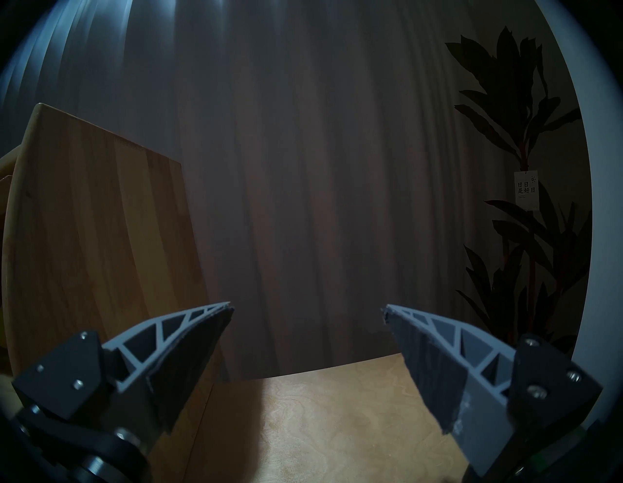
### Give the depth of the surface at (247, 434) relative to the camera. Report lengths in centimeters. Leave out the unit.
28.6

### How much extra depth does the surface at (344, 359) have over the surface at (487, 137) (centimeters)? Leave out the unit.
30.2

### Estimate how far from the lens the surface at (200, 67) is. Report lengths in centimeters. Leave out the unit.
83.8

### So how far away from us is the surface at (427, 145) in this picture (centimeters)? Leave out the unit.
92.5

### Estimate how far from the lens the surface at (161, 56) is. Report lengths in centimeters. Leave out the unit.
81.9

